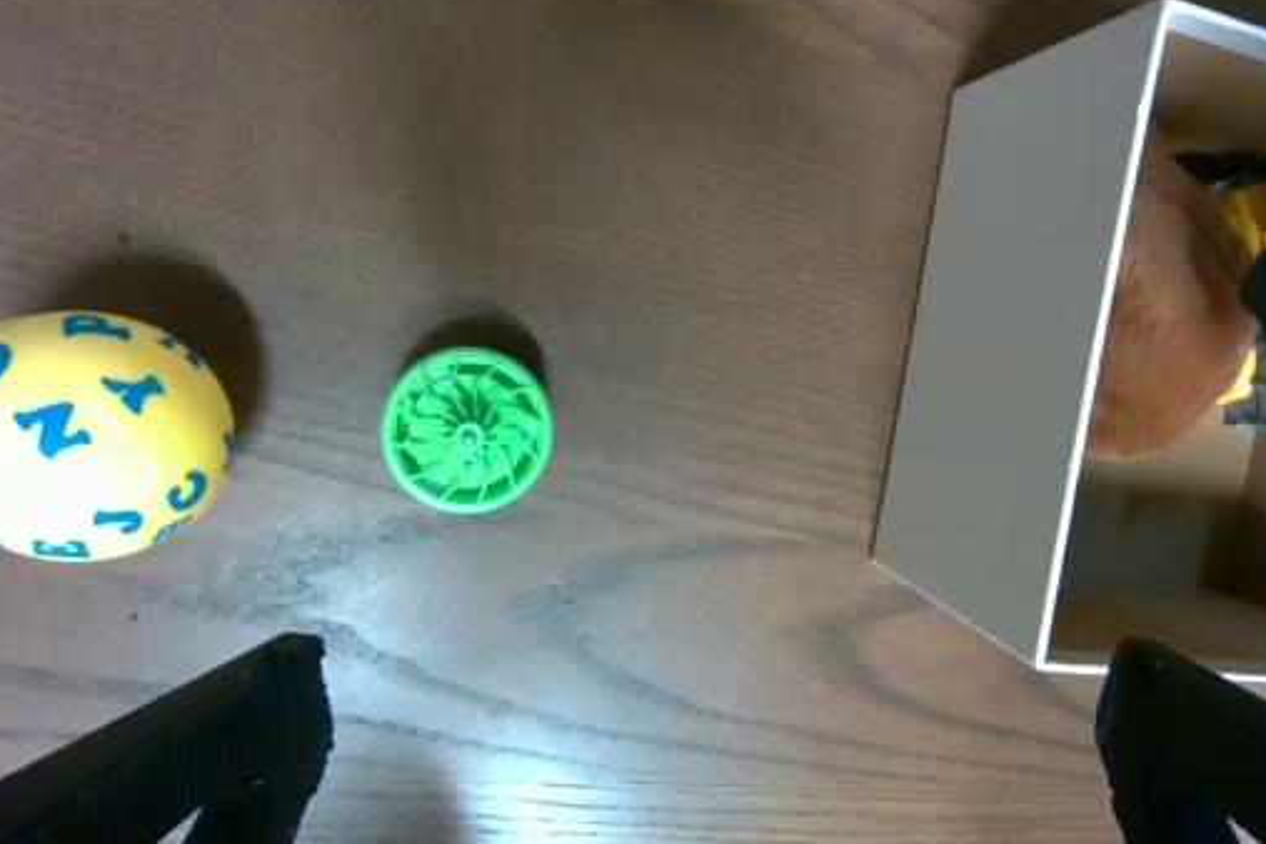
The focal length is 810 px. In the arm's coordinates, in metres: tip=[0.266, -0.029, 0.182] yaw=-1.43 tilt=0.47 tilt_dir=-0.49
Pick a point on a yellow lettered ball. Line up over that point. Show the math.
Yellow lettered ball: pixel (71, 433)
Going straight down, the gripper lands at: (543, 461)
Gap right in the image ~ -0.113 m
Gap up in the image ~ 0.016 m
Image right, in the arm's axes = (cos(yaw), sin(yaw)) = (cos(-1.43), sin(-1.43)) = (0.140, -0.990)
Image up, in the arm's axes = (-sin(yaw), cos(yaw)) = (0.990, 0.140)
Move = gap right * image right + gap up * image up = -0.113 * (0.140, -0.990) + 0.016 * (0.990, 0.140) = (0.000, 0.114) m
New position = tip + move = (0.266, -0.029) + (0.000, 0.114) = (0.266, 0.085) m
Distance to move = sqrt(0.000**2 + 0.114**2) = 0.114 m
Lined up to begin with (within 0.02 m)? 0.114 >= 0.02, so no
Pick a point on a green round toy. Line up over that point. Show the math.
Green round toy: pixel (470, 425)
Going straight down, the gripper lands at: (543, 461)
Gap right in the image ~ -0.023 m
Gap up in the image ~ 0.011 m
Image right, in the arm's axes = (cos(yaw), sin(yaw)) = (cos(-1.43), sin(-1.43)) = (0.140, -0.990)
Image up, in the arm's axes = (-sin(yaw), cos(yaw)) = (0.990, 0.140)
Move = gap right * image right + gap up * image up = -0.023 * (0.140, -0.990) + 0.011 * (0.990, 0.140) = (0.008, 0.024) m
New position = tip + move = (0.266, -0.029) + (0.008, 0.024) = (0.274, -0.005) m
Distance to move = sqrt(0.008**2 + 0.024**2) = 0.025 m
Lined up to begin with (within 0.02 m)? 0.025 >= 0.02, so no
